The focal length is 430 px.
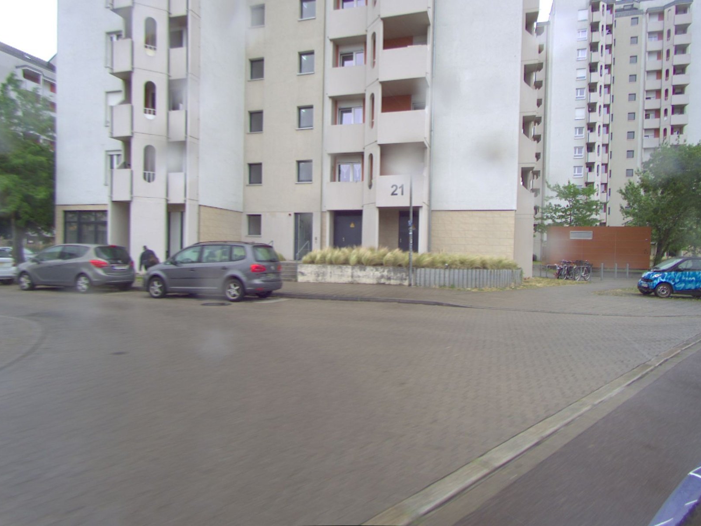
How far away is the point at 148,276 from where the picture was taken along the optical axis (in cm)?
1300

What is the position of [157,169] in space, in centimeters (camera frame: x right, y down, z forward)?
(-845, -392, 1904)

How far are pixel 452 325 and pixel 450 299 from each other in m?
4.34

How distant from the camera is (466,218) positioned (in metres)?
19.7

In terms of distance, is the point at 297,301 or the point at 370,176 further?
the point at 370,176

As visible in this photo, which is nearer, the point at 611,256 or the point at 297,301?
the point at 297,301

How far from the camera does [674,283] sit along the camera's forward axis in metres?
15.9

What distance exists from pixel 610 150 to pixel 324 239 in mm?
54751

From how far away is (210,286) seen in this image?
40.3 ft

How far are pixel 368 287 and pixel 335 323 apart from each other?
7.15 metres

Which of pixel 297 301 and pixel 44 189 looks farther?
pixel 44 189

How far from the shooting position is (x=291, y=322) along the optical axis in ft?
27.9

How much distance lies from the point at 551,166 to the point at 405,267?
53.8 m

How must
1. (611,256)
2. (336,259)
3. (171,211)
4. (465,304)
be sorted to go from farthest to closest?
(611,256) → (171,211) → (336,259) → (465,304)

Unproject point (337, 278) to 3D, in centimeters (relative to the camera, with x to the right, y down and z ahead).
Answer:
(-54, 60, 1760)

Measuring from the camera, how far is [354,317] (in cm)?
919

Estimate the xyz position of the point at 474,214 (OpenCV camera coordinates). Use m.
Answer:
(5.61, -2.11, 19.56)

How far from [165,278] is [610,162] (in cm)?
6416

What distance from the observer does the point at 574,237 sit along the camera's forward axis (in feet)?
121

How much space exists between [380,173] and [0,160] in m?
18.7

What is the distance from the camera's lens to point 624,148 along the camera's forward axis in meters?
62.3

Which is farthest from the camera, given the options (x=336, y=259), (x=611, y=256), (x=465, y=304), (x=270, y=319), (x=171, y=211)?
(x=611, y=256)

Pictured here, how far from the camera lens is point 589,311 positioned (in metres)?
11.2
